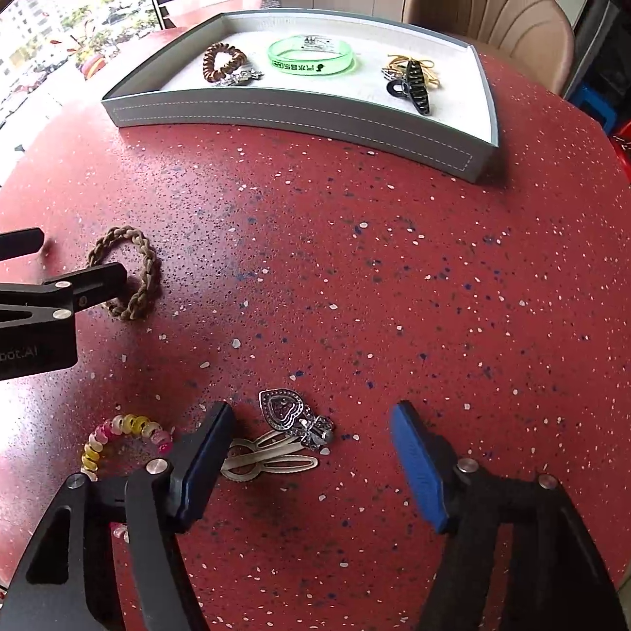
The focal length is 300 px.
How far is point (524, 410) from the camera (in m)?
0.121
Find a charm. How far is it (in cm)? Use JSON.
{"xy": [285, 410], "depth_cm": 12.0}
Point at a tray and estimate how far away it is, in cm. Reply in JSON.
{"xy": [352, 106], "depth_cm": 12.7}
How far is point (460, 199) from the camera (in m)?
0.149
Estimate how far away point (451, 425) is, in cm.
12.1
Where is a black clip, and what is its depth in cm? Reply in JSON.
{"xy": [411, 86], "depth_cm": 14.9}
